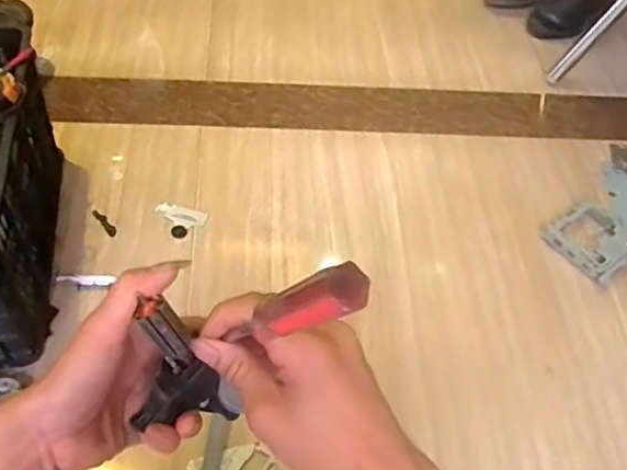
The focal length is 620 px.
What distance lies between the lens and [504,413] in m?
0.936

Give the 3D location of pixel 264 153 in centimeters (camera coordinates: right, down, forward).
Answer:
(-10.3, -16.4, 125.4)

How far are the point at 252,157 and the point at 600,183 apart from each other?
700 mm

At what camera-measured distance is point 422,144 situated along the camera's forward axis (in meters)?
1.321

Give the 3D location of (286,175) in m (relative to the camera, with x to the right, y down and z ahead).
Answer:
(-0.057, -0.116, 1.222)

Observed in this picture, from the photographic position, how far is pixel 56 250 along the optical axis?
1.044 metres

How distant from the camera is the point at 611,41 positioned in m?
1.673

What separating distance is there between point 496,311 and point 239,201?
1.634 ft

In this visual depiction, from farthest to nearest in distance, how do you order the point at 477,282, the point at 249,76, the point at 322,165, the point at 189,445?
the point at 249,76, the point at 322,165, the point at 477,282, the point at 189,445

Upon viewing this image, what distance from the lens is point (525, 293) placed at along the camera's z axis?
42.16 inches

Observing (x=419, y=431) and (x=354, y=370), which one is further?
(x=419, y=431)

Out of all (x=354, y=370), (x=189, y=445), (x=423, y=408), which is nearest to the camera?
(x=354, y=370)

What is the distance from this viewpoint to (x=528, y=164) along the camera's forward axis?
1.312 meters

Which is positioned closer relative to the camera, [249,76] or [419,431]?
[419,431]

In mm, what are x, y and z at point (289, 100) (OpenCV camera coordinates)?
(-57, -298, 1380)

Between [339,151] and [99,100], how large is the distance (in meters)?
0.535

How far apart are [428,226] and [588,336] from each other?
0.321 m

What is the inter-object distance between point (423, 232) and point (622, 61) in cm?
86.0

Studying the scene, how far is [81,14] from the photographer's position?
1510 millimetres

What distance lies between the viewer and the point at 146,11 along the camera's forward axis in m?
1.563

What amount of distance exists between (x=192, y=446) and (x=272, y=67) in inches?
35.86

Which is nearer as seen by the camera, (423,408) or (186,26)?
(423,408)

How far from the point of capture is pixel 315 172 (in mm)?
1235
